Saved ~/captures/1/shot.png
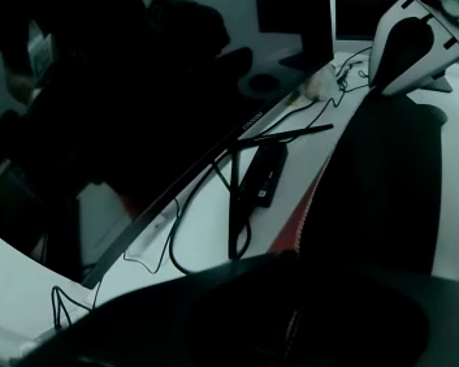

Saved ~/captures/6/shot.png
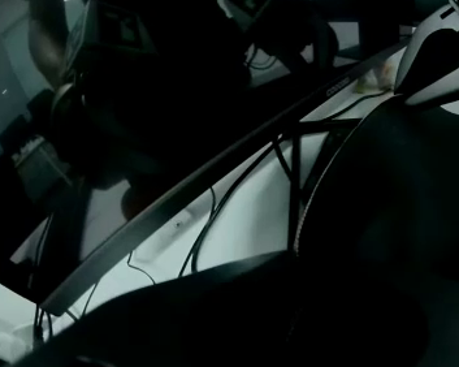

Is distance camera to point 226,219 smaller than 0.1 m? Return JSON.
{"result": false}
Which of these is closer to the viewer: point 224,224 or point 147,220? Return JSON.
{"result": "point 147,220"}
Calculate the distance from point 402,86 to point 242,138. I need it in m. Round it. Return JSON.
{"result_m": 0.17}
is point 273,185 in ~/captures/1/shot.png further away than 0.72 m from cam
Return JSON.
{"result": false}
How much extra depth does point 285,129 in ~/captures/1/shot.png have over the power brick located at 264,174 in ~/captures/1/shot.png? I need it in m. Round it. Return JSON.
{"result_m": 0.09}
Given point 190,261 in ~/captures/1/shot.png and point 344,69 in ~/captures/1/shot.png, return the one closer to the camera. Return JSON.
{"result": "point 190,261 in ~/captures/1/shot.png"}
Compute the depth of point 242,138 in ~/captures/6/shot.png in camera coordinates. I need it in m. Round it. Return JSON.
{"result_m": 0.14}
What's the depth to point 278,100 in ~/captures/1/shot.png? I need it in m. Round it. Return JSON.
{"result_m": 0.31}
